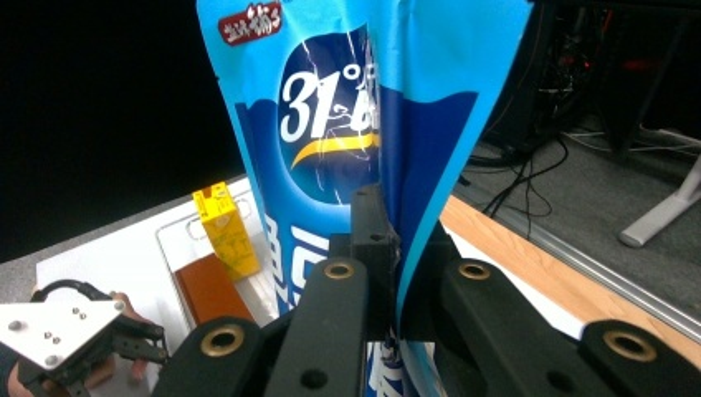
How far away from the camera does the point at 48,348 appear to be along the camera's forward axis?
263 mm

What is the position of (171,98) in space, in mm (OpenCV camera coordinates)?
(-672, -374, 1345)

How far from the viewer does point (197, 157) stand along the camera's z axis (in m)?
1.52

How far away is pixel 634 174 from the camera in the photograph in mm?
1549

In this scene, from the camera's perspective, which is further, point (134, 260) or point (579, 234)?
point (579, 234)

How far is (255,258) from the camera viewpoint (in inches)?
17.86

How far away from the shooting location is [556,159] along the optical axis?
1689 mm

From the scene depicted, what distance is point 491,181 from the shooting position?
1604mm

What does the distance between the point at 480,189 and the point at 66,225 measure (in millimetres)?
1688

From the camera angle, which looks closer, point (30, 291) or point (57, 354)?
point (57, 354)

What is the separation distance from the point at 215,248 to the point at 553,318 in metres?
0.38

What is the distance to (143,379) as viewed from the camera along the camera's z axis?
14.64 inches

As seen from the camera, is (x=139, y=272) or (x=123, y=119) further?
(x=123, y=119)

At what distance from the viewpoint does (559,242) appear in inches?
50.70

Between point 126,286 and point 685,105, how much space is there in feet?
7.05

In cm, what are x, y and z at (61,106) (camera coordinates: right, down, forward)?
(-94.9, -30.1, 117.6)

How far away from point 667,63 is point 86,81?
6.289ft

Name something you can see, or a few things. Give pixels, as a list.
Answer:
- pouch (331, 124)
